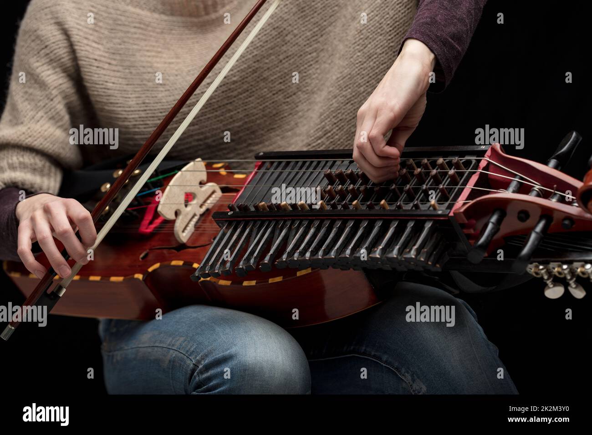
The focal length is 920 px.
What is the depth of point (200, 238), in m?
1.178
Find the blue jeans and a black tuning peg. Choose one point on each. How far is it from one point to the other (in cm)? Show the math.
Blue jeans: at (307, 353), depth ≈ 116.9 cm
Black tuning peg: at (564, 150), depth ≈ 97.3 cm
Offset across the image ≈ 36.4 cm
Depth offset = 116.9 - 97.3 = 19.6 cm
Straight-line distance = √(offset across the image² + depth offset²) = √(36.4² + 19.6²) = 41.3 cm
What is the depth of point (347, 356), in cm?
112.9
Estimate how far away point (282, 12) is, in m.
1.288
